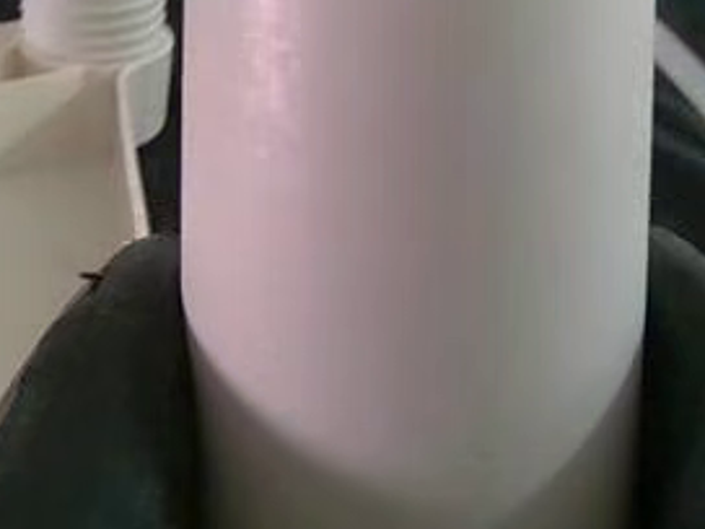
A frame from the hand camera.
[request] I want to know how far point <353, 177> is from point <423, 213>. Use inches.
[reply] The distance is about 0.2 inches.
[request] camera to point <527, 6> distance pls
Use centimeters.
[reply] 6.3 centimeters or so.
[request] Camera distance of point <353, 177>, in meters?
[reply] It's about 0.064 meters away.
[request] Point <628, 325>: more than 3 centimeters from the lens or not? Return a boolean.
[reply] True
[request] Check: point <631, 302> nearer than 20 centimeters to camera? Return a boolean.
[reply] True
